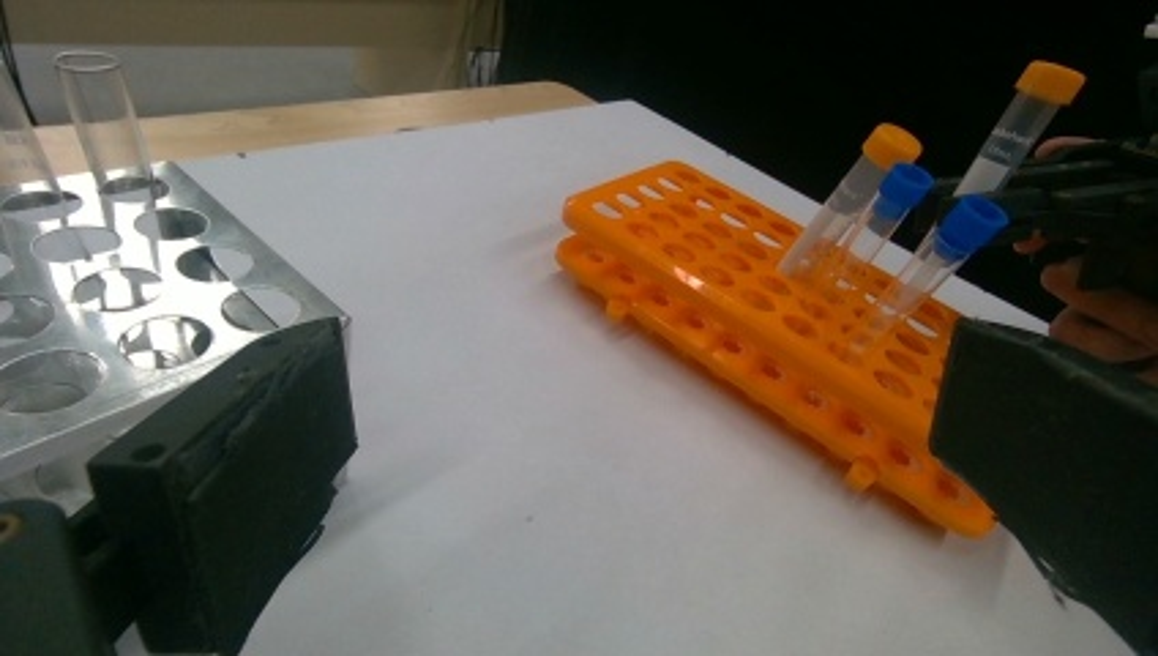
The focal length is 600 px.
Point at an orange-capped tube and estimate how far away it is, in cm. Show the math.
Location: (891, 146)
Edge pixels: (780, 270), (905, 132)
Span in the image = sqrt((905 - 780)^2 + (270 - 132)^2) = 186 px
True span ≈ 8.3 cm
Distance = focal length * true span / span in the image = 600 * 8.3 / 186 = 26.8 cm
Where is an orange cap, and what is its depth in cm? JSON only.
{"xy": [1050, 83], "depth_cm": 23.3}
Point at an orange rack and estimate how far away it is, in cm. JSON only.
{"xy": [673, 250], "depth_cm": 30.0}
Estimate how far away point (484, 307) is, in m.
0.30
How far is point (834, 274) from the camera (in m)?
0.30
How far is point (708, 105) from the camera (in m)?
1.25
